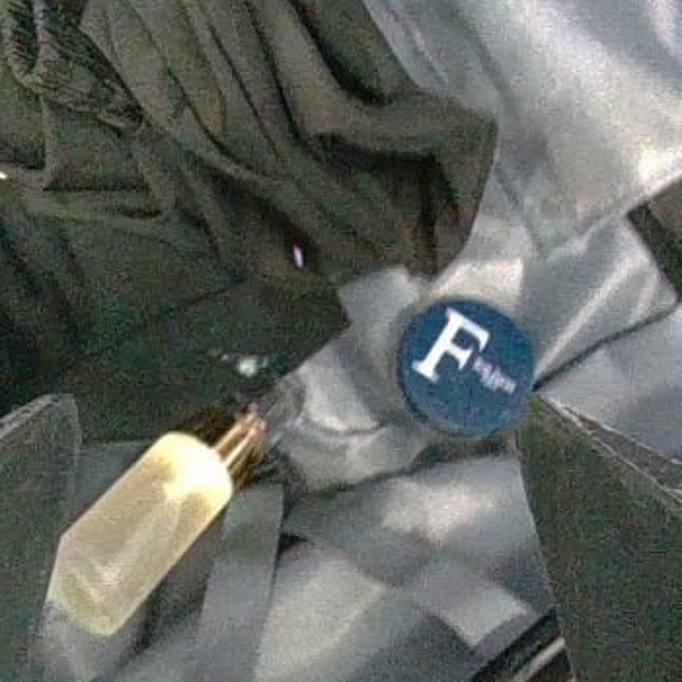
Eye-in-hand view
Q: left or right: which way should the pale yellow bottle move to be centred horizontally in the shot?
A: right
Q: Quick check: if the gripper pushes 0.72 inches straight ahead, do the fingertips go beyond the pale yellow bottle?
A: nope
